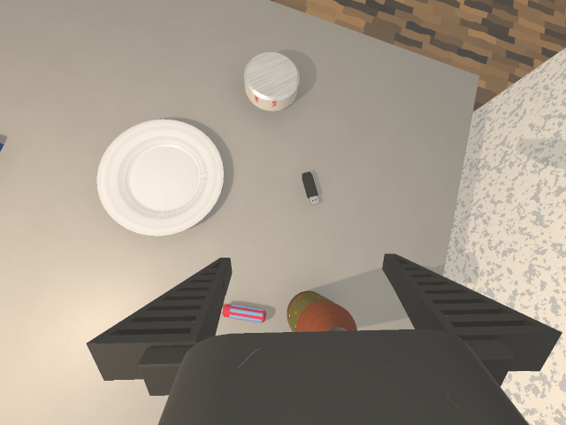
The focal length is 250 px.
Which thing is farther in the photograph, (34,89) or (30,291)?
(34,89)

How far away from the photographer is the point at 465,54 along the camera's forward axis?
4.284 feet

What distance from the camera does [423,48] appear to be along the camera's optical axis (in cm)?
128.9

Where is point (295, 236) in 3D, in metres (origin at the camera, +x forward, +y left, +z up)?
(0.378, -0.019, -0.036)

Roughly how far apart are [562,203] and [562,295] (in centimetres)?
11.6

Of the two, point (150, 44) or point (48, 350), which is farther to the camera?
point (150, 44)

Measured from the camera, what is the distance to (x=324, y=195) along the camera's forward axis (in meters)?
0.39

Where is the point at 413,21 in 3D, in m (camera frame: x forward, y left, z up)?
(1.315, -0.675, 0.986)

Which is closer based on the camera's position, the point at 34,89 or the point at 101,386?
the point at 101,386

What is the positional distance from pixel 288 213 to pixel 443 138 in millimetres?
297

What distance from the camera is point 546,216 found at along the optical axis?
0.34 meters

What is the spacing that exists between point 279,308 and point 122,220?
0.813ft

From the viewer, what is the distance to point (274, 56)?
39.1cm

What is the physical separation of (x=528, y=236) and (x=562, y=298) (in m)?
0.09

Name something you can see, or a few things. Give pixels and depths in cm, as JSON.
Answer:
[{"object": "plug", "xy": [310, 188], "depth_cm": 38.3}, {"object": "bottle", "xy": [317, 314], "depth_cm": 24.9}, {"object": "can", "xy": [271, 81], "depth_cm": 38.3}, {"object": "plate", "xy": [160, 177], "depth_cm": 37.2}, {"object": "screwdriver", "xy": [244, 312], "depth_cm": 33.5}]

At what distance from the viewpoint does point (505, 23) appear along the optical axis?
4.490 feet

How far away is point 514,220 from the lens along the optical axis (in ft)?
1.24

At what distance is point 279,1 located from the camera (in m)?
1.26
